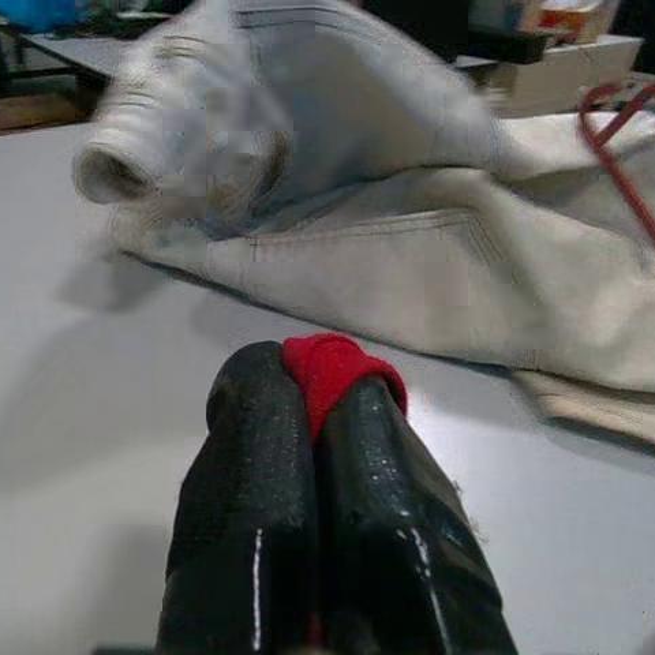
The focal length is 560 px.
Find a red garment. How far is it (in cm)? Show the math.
Position in the image: (324, 362)
Opposite edges: (301, 389), (389, 364)
Size in pixels = sqrt((389 - 301)^2 + (389 - 364)^2) = 91 px
Physical size: about 1.3 cm
Distance = focal length * physical size / size in pixels = 560 * 1.3 / 91 = 8.0 cm
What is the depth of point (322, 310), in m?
0.321
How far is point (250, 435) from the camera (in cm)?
6.6
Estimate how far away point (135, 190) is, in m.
0.253
